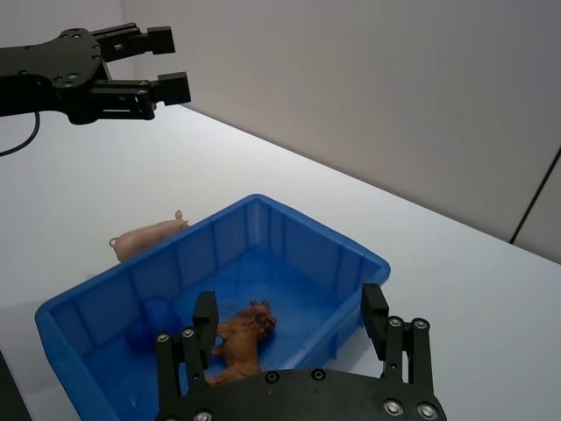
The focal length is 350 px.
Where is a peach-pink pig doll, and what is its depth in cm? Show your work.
Location: (144, 238)
Edge pixels: (114, 252), (182, 218)
Size in the image = √((182 − 114)² + (252 − 218)²) = 76 px
True size ≈ 8.2 cm
Distance from the camera = focal length × true size ÷ size in the image = 350 × 8.2 ÷ 76 = 37.8 cm
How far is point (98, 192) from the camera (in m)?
0.538
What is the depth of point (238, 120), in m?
0.743
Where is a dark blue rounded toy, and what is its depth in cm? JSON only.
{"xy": [144, 330], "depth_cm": 30.4}
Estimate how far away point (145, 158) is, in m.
0.632
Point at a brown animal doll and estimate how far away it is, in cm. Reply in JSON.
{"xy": [241, 337], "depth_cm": 29.5}
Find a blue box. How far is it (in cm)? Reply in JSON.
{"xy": [264, 203], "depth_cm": 39.6}
